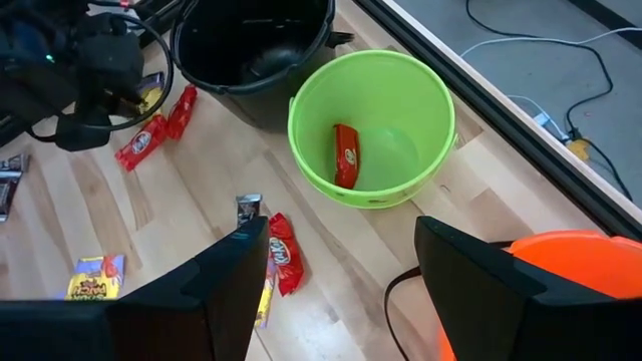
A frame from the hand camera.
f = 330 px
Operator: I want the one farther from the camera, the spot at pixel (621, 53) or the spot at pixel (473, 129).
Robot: spot at pixel (621, 53)
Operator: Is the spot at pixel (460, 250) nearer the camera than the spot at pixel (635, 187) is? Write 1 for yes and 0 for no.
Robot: 1
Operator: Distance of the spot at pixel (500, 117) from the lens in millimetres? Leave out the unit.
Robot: 377
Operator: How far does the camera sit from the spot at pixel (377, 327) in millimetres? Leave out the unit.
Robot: 342
